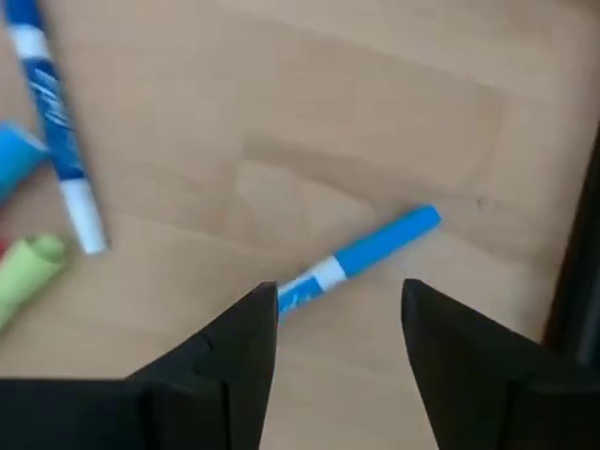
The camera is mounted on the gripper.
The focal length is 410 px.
the depth at the point at (118, 193)?
[a] 607 millimetres
[b] 83 millimetres
[c] 162 millimetres
[d] 313 millimetres
-> [c]
For this image, determine the depth of the point at (175, 158).
[a] 97 millimetres
[b] 58 millimetres
[c] 163 millimetres
[d] 273 millimetres
-> [c]
Could you tell me how far apart the point at (75, 338) and the point at (575, 160) really are?
[a] 597 millimetres
[b] 225 millimetres
[c] 366 millimetres
-> [b]
Checking: how far is the point at (36, 241) from my camera right now?
[a] 153 millimetres
[b] 254 millimetres
-> [a]
Compute the depth of the point at (119, 313) in camera coordinates.
[a] 164 millimetres
[b] 90 millimetres
-> [a]
Find out if the point at (75, 338) is farther than 89 millimetres from the camera
[a] No
[b] Yes
-> [b]
Distance of the point at (575, 160) from the lens?
[a] 104 millimetres
[b] 62 millimetres
[c] 294 millimetres
[d] 175 millimetres
-> [d]
Estimate the distance that separates the point at (118, 193) and the point at (175, 158).
[a] 27 millimetres
[b] 39 millimetres
-> [a]
